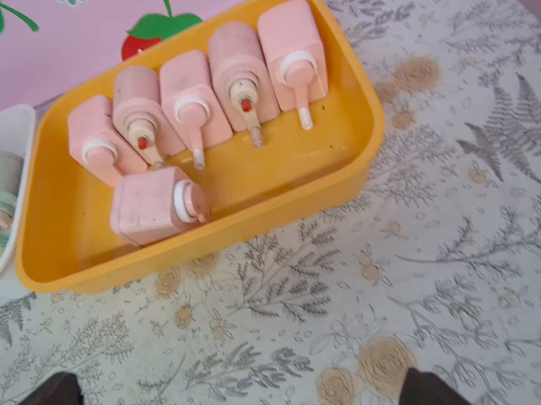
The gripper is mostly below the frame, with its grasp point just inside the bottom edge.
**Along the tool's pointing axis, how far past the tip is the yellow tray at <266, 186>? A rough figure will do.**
10 in

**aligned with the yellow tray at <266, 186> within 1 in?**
No

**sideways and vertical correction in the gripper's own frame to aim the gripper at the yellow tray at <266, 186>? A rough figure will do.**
Right: 1 in / down: 2 in

